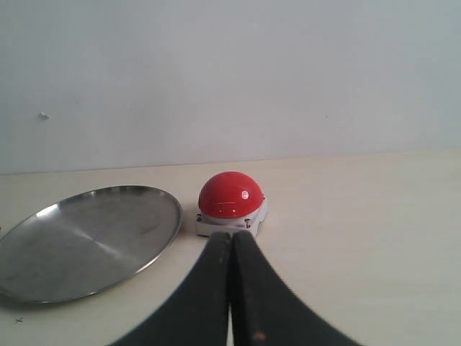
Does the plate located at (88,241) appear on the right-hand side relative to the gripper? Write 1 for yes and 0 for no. 0
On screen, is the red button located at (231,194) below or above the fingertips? above
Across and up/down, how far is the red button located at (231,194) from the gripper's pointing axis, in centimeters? right by 0.6 cm, down by 13.5 cm
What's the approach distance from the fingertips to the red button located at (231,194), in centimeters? 31.8 cm
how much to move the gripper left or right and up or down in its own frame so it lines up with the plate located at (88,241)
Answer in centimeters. left by 19.5 cm, down by 21.5 cm
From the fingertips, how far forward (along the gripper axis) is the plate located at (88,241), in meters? 0.334 m
